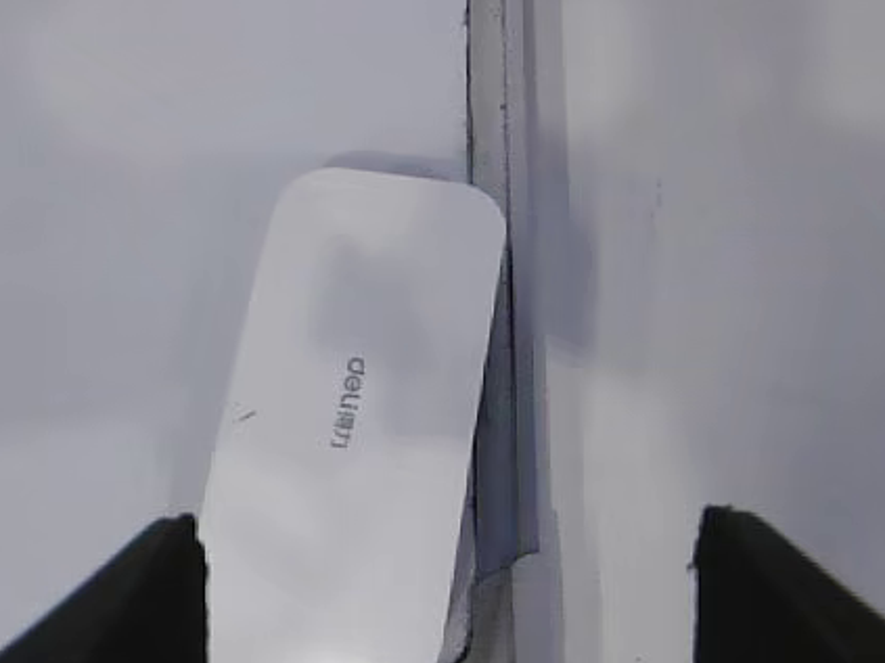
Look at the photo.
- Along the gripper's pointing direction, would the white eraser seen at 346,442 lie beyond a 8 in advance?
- No
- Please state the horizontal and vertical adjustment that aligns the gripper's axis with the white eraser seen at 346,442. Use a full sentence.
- The gripper should go 21 mm to the left and 43 mm down.
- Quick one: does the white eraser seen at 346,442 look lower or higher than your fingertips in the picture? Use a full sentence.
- In the picture, the white eraser seen at 346,442 appears higher than the fingertips.
